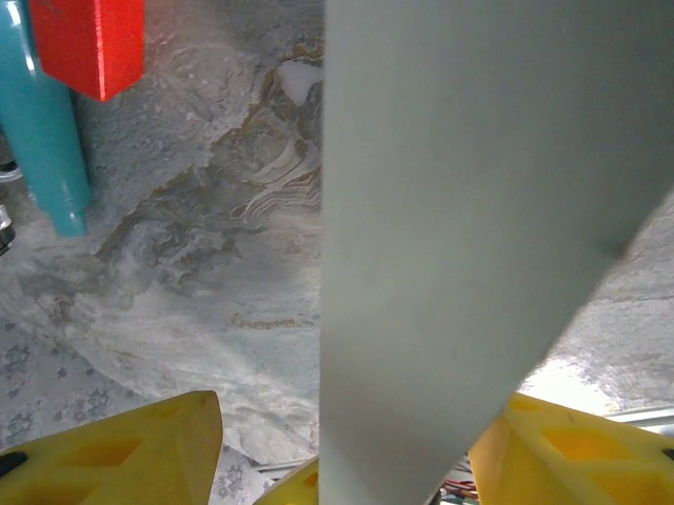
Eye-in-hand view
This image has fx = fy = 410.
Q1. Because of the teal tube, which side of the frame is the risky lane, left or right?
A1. Left

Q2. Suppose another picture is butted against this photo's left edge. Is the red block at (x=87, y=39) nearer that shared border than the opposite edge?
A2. Yes

